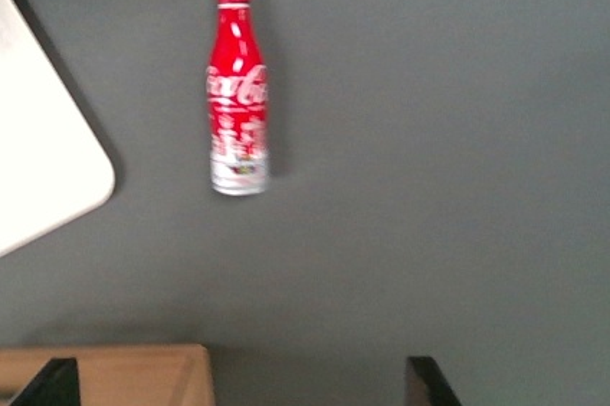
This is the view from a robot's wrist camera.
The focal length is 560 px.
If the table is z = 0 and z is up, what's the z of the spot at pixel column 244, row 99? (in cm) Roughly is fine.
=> roughly 4cm
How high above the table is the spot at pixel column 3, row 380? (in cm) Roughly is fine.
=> roughly 6cm
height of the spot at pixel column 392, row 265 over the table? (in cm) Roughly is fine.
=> roughly 0cm
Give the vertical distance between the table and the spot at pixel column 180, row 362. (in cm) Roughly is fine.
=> roughly 3cm
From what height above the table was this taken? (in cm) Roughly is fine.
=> roughly 53cm
